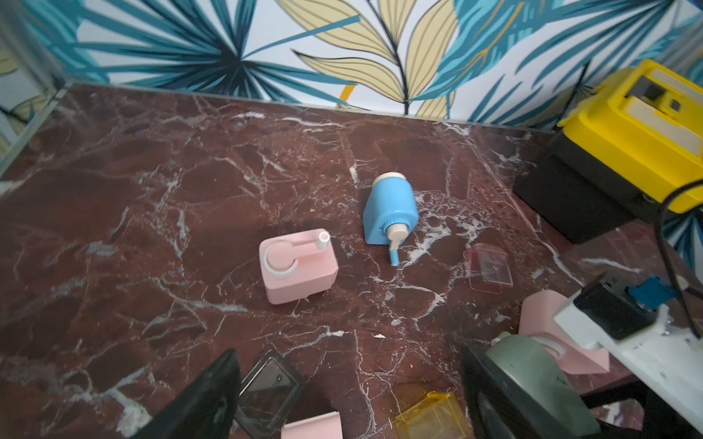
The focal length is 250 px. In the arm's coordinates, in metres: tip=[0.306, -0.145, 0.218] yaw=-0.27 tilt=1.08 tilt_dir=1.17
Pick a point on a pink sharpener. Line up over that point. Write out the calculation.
Pink sharpener: at (296, 256)
Going straight down, the gripper lands at: (305, 382)
Gap right in the picture ≈ -0.026 m
Gap up in the picture ≈ 0.100 m
Picture right, in the arm's axes = (cos(yaw), sin(yaw)) = (cos(-0.27), sin(-0.27)) = (0.964, -0.267)
Picture up, in the arm's axes = (-sin(yaw), cos(yaw)) = (0.267, 0.964)
Move = gap right × picture right + gap up × picture up = -0.026 × (0.964, -0.267) + 0.100 × (0.267, 0.964) = (0.002, 0.103) m
Target = tip + move = (0.306, -0.145) + (0.002, 0.103) = (0.308, -0.042) m
Distance to move = √(0.002² + 0.103²) = 0.103 m
Already lined up (within 0.02 m)? 0.103 ≥ 0.02, so no
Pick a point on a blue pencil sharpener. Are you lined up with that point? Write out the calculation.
Blue pencil sharpener: at (391, 215)
Going straight down, the gripper lands at: (305, 382)
Gap right in the picture ≈ 0.082 m
Gap up in the picture ≈ 0.159 m
Picture right, in the arm's axes = (cos(yaw), sin(yaw)) = (cos(-0.27), sin(-0.27)) = (0.964, -0.267)
Picture up, in the arm's axes = (-sin(yaw), cos(yaw)) = (0.267, 0.964)
Move = gap right × picture right + gap up × picture up = 0.082 × (0.964, -0.267) + 0.159 × (0.267, 0.964) = (0.122, 0.131) m
Target = tip + move = (0.306, -0.145) + (0.122, 0.131) = (0.428, -0.014) m
Distance to move = √(0.122² + 0.131²) = 0.179 m
Lined up (within 0.02 m)? 0.179 ≥ 0.02, so no
